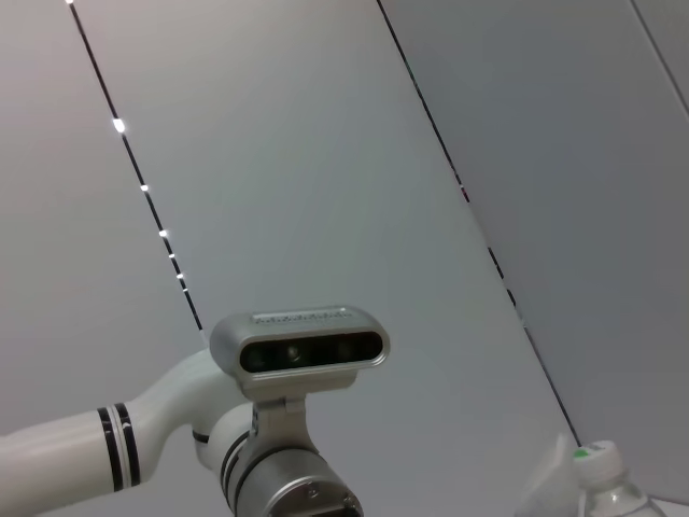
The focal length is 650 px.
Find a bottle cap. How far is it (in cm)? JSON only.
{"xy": [599, 463], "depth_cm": 40.8}
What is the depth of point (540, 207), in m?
0.759
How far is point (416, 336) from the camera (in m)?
0.869
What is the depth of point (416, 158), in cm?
91.4
